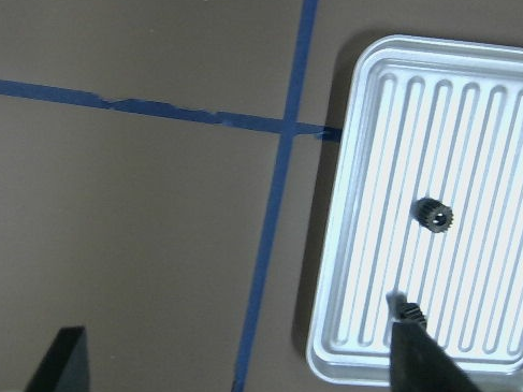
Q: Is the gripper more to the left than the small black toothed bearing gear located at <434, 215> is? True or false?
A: True.
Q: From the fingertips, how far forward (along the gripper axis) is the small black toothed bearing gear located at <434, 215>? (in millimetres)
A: About 195 millimetres along the axis.
